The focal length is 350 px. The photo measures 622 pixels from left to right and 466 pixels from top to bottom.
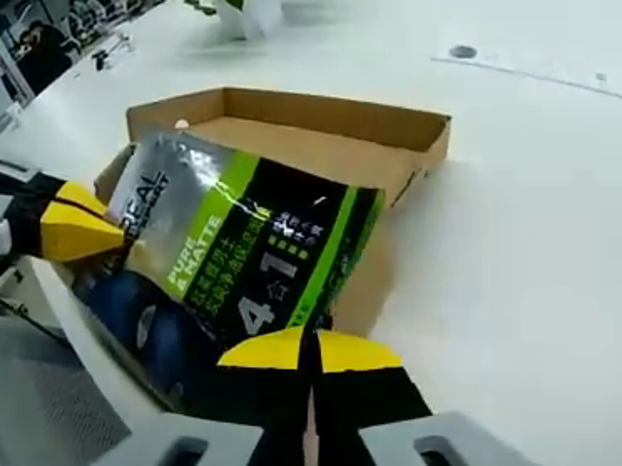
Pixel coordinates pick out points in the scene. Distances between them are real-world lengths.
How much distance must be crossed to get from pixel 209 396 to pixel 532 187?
1.024 ft

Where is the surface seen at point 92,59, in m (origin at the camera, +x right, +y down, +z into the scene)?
(-0.934, -0.696, 1.145)

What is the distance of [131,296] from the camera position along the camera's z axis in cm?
16.2

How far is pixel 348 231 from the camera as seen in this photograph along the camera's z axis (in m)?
0.136

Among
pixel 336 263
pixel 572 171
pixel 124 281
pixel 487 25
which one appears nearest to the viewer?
pixel 336 263

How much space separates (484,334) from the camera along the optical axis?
0.224m

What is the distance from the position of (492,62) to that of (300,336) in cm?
46.6

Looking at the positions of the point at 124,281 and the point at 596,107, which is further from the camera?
the point at 596,107

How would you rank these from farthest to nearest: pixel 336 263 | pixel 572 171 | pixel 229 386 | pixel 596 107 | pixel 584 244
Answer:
1. pixel 596 107
2. pixel 572 171
3. pixel 584 244
4. pixel 336 263
5. pixel 229 386

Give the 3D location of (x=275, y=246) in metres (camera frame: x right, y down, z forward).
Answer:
(-0.015, 0.006, 0.144)

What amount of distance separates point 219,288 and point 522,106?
14.98 inches

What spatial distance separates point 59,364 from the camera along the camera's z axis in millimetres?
304

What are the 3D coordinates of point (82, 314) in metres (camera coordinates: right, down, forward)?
(-0.258, 0.104, 0.336)

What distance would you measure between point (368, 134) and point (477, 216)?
13.9 centimetres

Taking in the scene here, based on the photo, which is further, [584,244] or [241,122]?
[241,122]

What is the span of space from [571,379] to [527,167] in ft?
0.664

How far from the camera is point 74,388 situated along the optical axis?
11.16 inches

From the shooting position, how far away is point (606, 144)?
0.269 m

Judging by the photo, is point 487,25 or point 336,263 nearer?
point 336,263

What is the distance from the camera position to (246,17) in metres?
0.626

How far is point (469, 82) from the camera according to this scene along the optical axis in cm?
38.7

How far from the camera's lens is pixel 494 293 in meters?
0.239

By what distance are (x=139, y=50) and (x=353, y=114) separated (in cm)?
94.0
